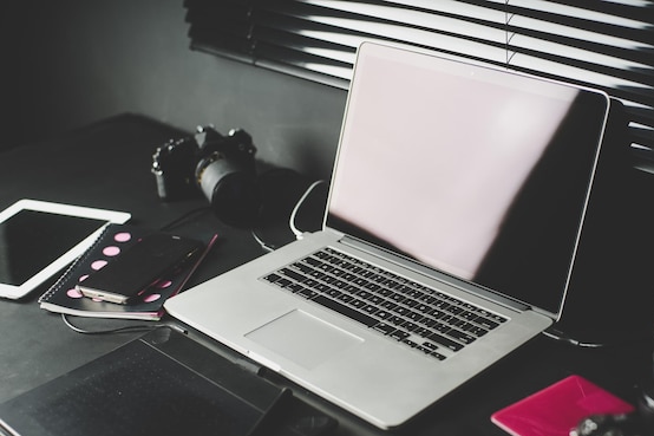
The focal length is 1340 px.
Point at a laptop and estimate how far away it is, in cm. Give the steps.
Position in the image: (420, 238)
Opposite edges: (286, 376), (569, 85)
Span in pixels = √((569 - 286)² + (376 - 85)²) = 406 px
Actual span ≈ 46.6 cm
Distance = focal length × actual span / span in pixels = 1340 × 46.6 / 406 = 153.8 cm
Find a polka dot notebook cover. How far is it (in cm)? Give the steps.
Position in the image: (103, 258)
Opposite edges: (39, 298), (200, 262)
Span in pixels = √((200 - 39)² + (298 - 262)²) = 165 px
Actual span ≈ 19.8 cm
Distance = focal length × actual span / span in pixels = 1340 × 19.8 / 165 = 160.8 cm
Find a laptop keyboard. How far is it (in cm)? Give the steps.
Position in the image: (386, 301)
Opposite edges: (280, 268), (483, 334)
Span in pixels = √((483 - 280)² + (334 - 268)²) = 213 px
Actual span ≈ 24.6 cm
Distance = focal length × actual span / span in pixels = 1340 × 24.6 / 213 = 154.8 cm
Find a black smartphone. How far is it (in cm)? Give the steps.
Position in the image: (139, 267)
Opposite edges: (83, 294), (201, 241)
Span in pixels = √((201 - 83)² + (294 - 241)²) = 129 px
Actual span ≈ 15.8 cm
Distance = focal length × actual span / span in pixels = 1340 × 15.8 / 129 = 164.1 cm
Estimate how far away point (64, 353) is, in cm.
150.0
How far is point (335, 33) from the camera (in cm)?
187.9
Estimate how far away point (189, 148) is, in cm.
189.8
